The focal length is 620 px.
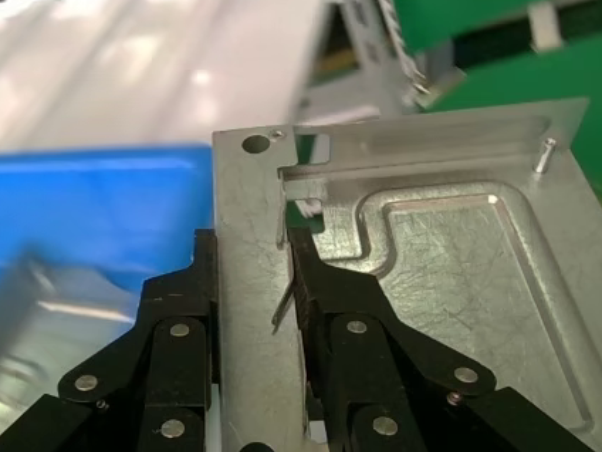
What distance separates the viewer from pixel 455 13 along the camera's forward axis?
60.61 inches

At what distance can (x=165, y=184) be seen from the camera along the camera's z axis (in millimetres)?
292

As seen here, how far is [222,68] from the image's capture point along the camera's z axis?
0.463 metres

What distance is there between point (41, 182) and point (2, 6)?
0.490 m

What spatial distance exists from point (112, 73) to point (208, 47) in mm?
88

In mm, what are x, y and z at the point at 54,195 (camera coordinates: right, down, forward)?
(-131, -16, 314)

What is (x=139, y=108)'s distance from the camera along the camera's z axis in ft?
1.499

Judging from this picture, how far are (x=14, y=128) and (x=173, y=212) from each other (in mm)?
256

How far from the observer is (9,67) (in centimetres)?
57.1

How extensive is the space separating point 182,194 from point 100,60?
0.299m

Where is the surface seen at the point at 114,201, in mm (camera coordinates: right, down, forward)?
(-96, -13, 307)

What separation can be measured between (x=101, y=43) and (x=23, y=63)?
8.8 centimetres

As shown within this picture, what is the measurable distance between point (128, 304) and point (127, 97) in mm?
215

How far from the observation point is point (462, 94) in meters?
0.782

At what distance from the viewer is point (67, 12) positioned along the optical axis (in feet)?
2.065

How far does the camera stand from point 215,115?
0.422m

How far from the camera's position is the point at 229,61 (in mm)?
465

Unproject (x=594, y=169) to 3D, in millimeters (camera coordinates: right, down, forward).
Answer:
(271, -52, 624)
